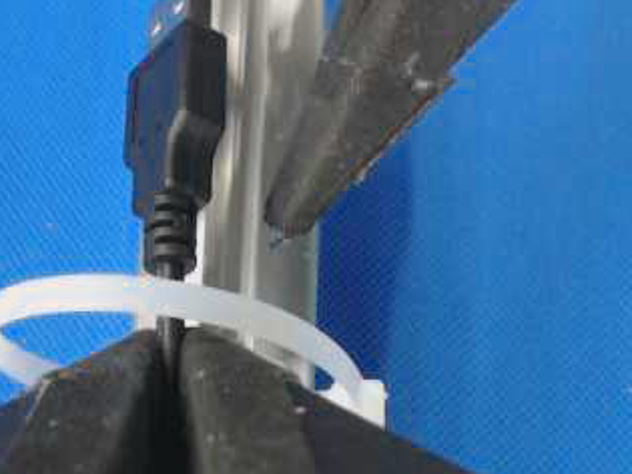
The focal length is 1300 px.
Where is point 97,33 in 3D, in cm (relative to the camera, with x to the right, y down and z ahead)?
(-4.5, -4.2, 26.7)

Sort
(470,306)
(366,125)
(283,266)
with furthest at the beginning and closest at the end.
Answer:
1. (470,306)
2. (283,266)
3. (366,125)

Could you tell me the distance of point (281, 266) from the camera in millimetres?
219

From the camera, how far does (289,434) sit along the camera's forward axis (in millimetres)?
114

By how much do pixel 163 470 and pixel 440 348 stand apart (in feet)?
0.387

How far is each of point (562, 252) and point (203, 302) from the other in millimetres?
122

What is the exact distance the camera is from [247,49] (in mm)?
239

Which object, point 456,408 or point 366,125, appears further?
point 456,408

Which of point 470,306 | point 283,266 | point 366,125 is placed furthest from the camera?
point 470,306

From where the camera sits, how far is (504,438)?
0.236 meters

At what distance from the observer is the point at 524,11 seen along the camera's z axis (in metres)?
0.281

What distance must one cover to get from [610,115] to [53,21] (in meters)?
0.115

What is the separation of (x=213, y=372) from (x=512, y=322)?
0.122 meters

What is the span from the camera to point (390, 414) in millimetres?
235

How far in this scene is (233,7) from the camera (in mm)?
242

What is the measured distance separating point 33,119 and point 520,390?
107mm

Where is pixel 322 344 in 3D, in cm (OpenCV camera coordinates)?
(0.1, 1.4, 16.9)

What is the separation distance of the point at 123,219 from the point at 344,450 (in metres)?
0.144

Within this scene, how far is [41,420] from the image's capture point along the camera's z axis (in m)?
0.117

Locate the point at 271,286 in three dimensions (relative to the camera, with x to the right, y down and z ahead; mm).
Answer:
(-7, 8, 218)

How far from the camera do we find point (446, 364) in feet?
0.792

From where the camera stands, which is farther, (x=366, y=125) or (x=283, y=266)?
(x=283, y=266)

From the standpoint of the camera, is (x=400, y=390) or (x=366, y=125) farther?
(x=400, y=390)
